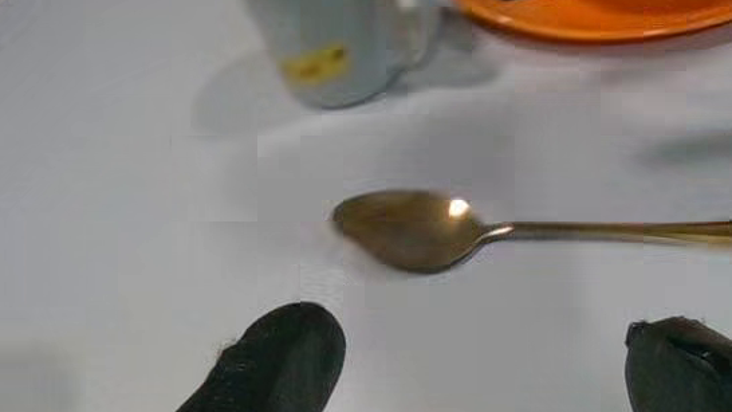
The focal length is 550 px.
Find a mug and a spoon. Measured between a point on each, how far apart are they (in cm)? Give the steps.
Mug: at (341, 30), depth ≈ 26.0 cm
Spoon: at (416, 231), depth ≈ 24.0 cm
Difference in the image plane ≈ 10.5 cm
Depth difference = 26.0 - 24.0 = 2.0 cm
Distance = √(difference in the image plane² + depth difference²) = √(10.5² + 2.0²) = 10.7 cm
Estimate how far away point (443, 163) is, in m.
0.262
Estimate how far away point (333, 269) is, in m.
0.244
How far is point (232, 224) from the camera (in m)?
0.275
